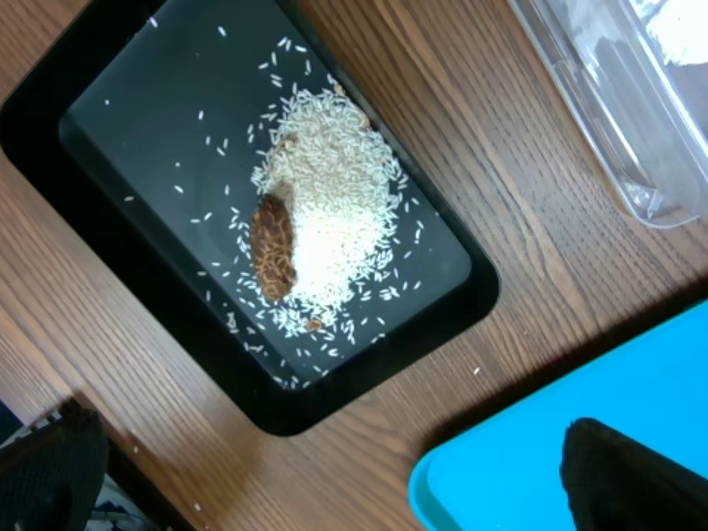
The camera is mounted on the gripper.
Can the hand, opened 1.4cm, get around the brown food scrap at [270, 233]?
No.

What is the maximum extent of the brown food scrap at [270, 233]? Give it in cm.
6.6cm.

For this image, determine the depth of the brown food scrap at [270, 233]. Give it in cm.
29.2cm.

